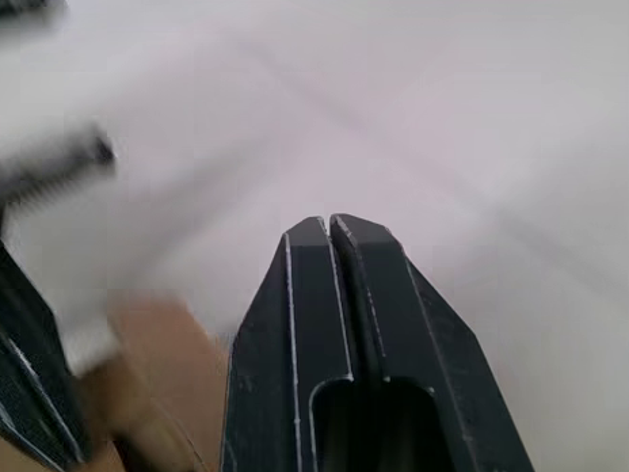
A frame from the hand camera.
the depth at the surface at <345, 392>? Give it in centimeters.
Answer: 6.1 cm
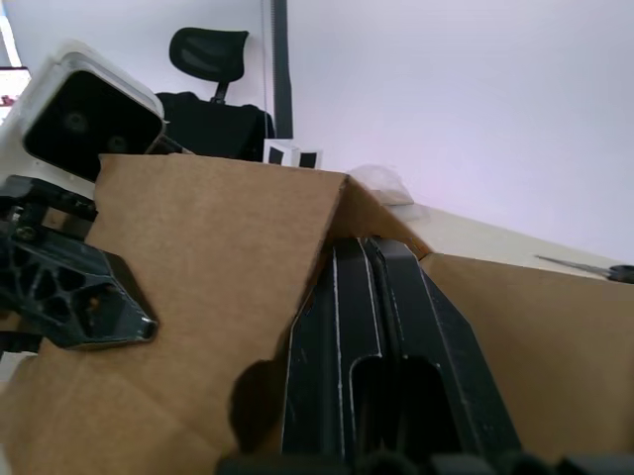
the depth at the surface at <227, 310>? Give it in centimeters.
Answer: 8.4 cm
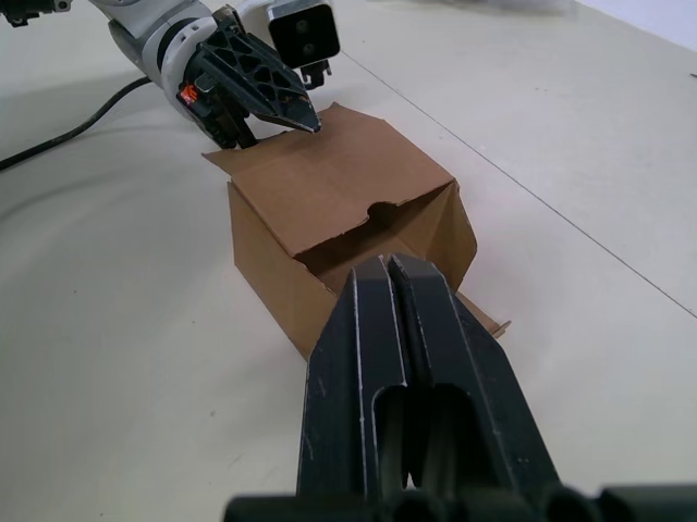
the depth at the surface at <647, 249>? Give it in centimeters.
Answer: 32.1 cm
